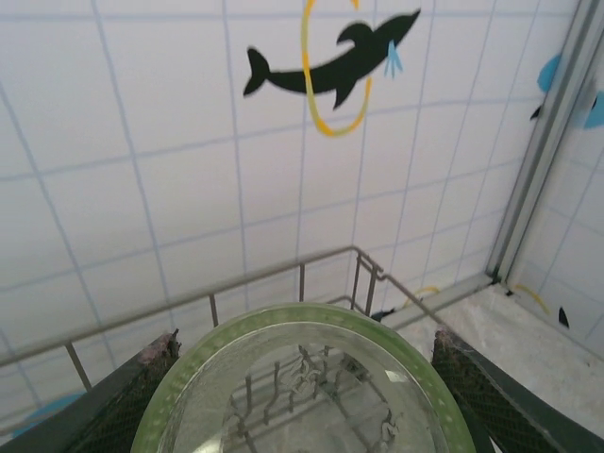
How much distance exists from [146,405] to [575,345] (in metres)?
0.571

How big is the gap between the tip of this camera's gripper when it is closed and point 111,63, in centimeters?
23.9

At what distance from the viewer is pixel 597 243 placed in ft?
1.638

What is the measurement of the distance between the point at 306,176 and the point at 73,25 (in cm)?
21.3

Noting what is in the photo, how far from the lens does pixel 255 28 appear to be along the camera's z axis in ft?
0.900

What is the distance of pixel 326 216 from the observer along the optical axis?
0.398 metres

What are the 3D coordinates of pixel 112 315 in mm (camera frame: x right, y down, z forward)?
(-168, 78, 328)

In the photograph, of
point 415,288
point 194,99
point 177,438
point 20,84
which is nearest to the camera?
point 177,438

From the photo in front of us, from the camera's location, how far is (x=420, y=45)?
35.3cm

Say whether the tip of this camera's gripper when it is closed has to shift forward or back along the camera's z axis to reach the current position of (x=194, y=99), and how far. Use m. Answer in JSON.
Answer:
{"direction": "forward", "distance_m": 0.181}

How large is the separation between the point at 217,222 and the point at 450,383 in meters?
0.279

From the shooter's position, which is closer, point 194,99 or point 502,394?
point 502,394

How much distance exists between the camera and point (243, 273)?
379mm

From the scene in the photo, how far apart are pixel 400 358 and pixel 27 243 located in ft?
0.936

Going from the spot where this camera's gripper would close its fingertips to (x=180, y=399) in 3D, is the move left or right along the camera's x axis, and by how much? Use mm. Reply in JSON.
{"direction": "left", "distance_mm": 28}

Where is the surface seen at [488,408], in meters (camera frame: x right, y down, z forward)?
(0.034, 0.033, 0.067)

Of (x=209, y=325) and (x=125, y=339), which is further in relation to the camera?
(x=209, y=325)

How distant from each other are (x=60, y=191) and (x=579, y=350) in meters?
0.597

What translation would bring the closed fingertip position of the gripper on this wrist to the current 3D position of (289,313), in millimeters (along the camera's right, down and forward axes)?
(-4, -10, 2)

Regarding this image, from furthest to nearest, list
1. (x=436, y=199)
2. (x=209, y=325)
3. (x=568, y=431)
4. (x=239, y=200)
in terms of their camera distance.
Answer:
(x=436, y=199) → (x=209, y=325) → (x=239, y=200) → (x=568, y=431)

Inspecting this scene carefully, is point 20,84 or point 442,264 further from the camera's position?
point 442,264

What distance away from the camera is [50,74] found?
228 mm

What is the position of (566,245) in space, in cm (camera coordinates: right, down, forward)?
(39.0, 2.6, 53.6)

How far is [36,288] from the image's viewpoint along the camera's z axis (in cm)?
28.4

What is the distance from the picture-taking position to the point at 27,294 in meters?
0.283

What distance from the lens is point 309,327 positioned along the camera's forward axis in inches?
3.79
